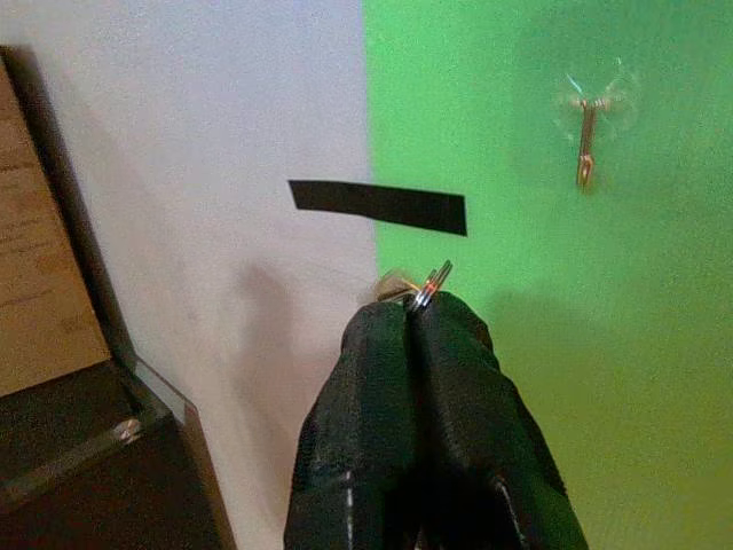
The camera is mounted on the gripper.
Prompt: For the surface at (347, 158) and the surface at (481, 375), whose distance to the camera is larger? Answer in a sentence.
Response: The surface at (347, 158) is more distant.

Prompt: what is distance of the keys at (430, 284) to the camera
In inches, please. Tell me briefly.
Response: 3.9 inches, roughly.

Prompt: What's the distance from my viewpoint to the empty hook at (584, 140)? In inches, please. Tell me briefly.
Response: 5.6 inches, roughly.

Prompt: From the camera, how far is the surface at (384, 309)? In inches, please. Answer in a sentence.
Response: I'd say 3.5 inches.

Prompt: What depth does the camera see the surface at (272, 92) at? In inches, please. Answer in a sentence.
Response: The surface at (272, 92) sits about 9.9 inches away.

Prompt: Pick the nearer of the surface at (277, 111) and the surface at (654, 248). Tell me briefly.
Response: The surface at (654, 248), by the look of it.

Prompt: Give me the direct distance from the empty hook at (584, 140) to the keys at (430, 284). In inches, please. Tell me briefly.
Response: approx 3.3 inches

